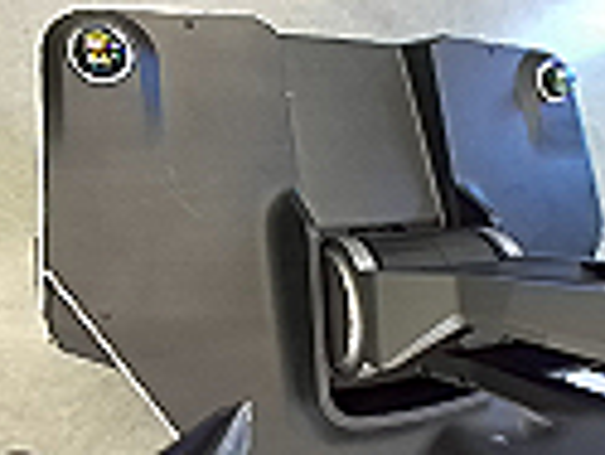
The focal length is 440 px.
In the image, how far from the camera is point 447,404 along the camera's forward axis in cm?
42.5

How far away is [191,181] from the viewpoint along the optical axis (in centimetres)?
41.7

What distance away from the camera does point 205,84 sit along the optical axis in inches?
17.21

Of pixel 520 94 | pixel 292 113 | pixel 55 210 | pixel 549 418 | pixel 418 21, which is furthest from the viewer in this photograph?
pixel 418 21

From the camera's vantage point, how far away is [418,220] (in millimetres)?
514

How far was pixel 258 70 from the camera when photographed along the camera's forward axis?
0.457 m

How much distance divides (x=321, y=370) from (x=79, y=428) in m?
0.474

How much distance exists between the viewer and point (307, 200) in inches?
18.80

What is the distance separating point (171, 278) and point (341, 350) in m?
0.164

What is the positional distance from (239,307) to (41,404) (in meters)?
0.444

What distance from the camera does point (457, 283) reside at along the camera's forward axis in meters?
0.274

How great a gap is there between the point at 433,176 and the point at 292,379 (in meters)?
0.289

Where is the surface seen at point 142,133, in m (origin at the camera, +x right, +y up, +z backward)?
(-0.148, 0.088, -0.411)

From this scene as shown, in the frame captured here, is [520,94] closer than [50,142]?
No

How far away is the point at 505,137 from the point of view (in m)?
0.542

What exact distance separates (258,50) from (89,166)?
0.206 metres

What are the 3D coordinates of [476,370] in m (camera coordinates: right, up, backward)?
(0.115, -0.094, -0.287)

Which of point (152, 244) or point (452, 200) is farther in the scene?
point (452, 200)

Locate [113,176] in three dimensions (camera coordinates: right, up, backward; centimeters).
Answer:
(-17.0, 4.6, -39.9)

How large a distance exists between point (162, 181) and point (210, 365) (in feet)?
0.570

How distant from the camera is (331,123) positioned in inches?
20.14

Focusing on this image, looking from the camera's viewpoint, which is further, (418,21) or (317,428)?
(418,21)

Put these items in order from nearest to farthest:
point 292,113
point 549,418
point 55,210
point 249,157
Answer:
point 549,418
point 55,210
point 249,157
point 292,113
